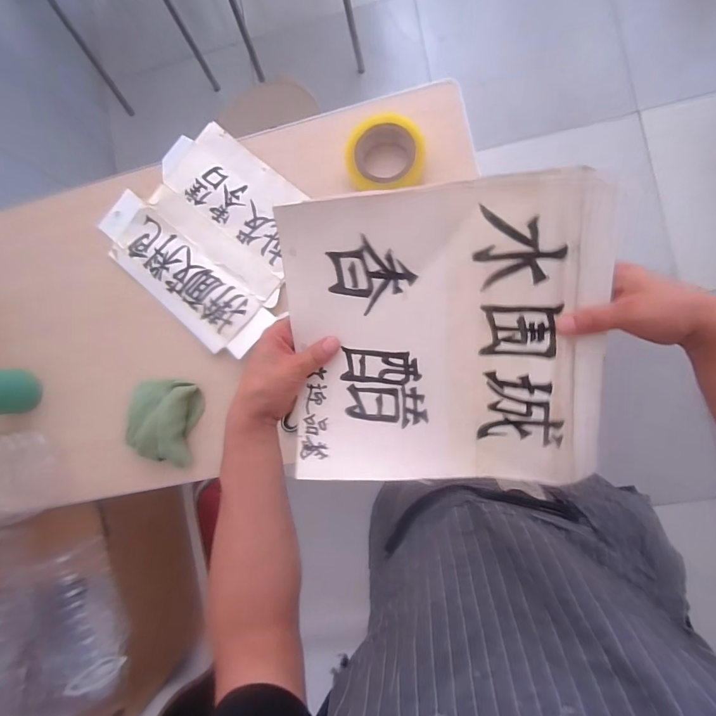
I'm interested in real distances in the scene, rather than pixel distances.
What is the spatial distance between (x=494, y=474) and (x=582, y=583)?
0.13m

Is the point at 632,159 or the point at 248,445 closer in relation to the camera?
the point at 248,445

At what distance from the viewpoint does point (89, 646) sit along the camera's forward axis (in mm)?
757

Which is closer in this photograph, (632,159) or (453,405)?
(453,405)

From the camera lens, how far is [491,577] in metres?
0.34

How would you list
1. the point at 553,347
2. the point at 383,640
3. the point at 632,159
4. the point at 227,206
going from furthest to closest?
the point at 632,159 > the point at 227,206 > the point at 553,347 > the point at 383,640

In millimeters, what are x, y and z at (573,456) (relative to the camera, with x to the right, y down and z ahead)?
(200, 91, 392)

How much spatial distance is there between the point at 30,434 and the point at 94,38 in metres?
1.45

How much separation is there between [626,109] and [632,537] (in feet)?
4.84

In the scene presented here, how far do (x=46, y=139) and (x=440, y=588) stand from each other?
1835 millimetres

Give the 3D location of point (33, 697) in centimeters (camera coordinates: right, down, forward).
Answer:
(-55.9, 58.4, 72.8)

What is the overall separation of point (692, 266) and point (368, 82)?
1.42m

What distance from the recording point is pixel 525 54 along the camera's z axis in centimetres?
142.4

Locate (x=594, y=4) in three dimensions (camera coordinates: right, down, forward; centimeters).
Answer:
(77.3, -116.0, 138.6)

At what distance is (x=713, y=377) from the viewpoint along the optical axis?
349 mm

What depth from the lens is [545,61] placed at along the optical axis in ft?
4.64

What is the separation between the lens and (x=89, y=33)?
1389 mm

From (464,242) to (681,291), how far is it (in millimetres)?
173

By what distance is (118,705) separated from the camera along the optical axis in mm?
800

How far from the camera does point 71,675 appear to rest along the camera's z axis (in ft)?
2.48

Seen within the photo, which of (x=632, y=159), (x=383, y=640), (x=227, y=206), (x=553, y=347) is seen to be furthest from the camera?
(x=632, y=159)

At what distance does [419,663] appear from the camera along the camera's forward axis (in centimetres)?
27.6

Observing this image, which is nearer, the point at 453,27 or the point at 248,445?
the point at 248,445
